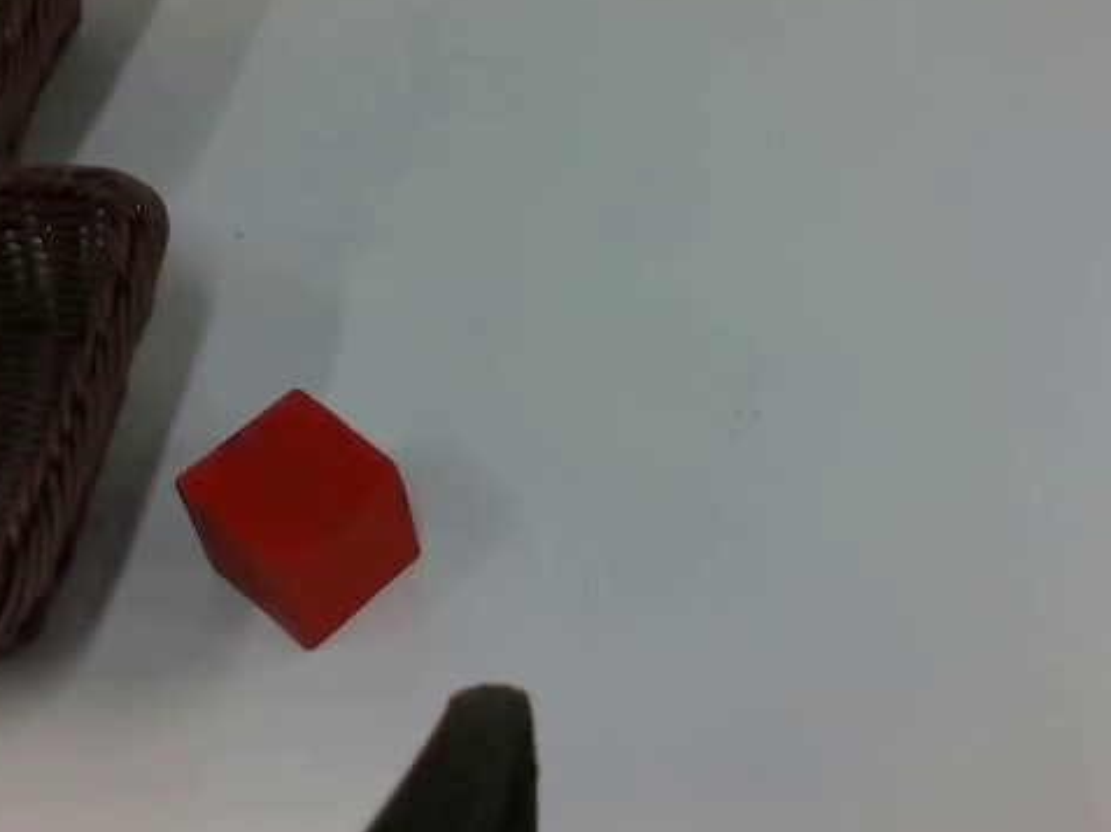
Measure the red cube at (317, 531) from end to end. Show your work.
Real size ~ 6.6 cm
Opposite edges: (233, 437), (374, 595)
Size in the image = sqrt((374 - 233)**2 + (595 - 437)**2) = 212 px
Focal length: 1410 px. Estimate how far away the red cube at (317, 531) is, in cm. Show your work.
Depth = focal length * real size / size in the image = 1410 * 6.6 / 212 = 43.9 cm
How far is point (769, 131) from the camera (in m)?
0.588
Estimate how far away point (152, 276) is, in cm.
46.2
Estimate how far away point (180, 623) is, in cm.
44.8
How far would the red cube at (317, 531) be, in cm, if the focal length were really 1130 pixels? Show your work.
Depth = focal length * real size / size in the image = 1130 * 6.6 / 212 = 35.2 cm
